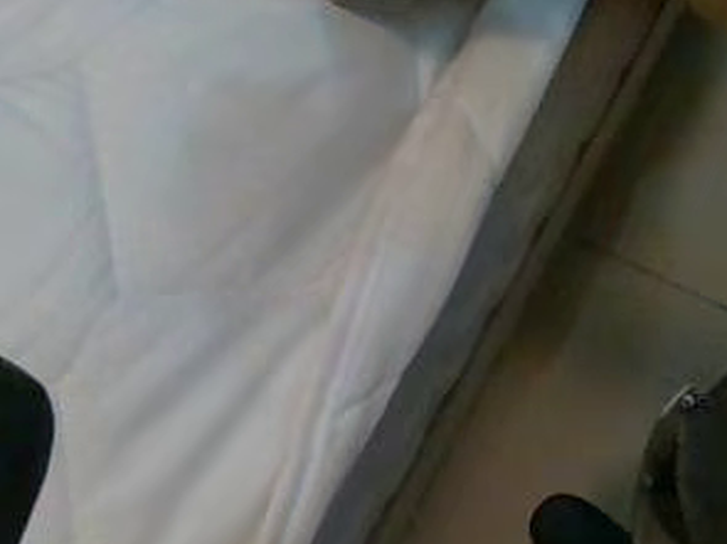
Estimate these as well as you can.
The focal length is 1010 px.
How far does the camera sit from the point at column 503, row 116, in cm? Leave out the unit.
36.1
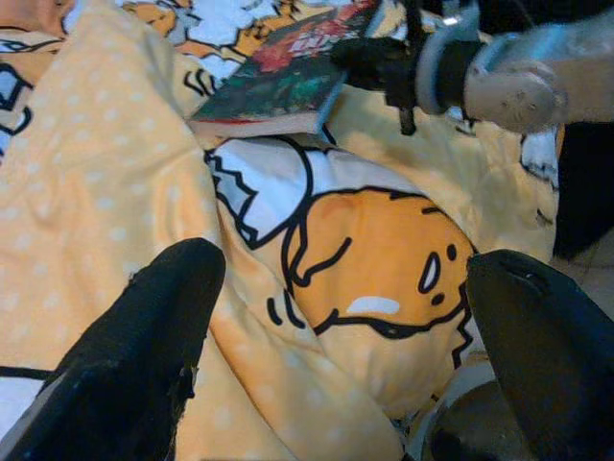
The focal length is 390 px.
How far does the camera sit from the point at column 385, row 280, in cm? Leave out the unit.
29.0
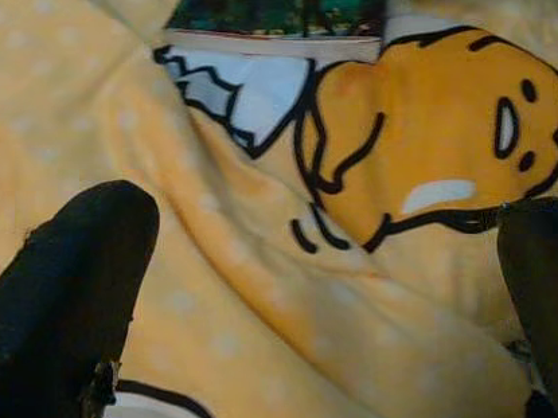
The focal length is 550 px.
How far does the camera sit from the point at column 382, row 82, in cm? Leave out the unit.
30.4
